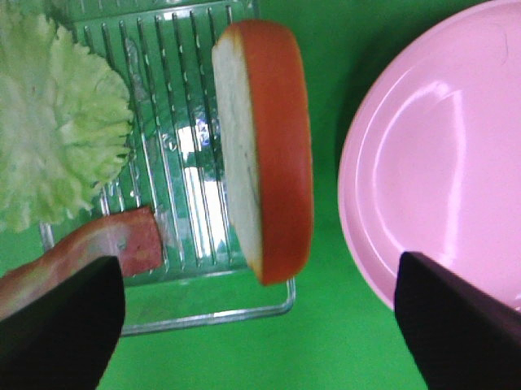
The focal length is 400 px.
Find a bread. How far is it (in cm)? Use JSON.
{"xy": [269, 145], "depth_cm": 12.5}
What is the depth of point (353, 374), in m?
0.29
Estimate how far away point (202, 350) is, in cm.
28.8
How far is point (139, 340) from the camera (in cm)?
28.6
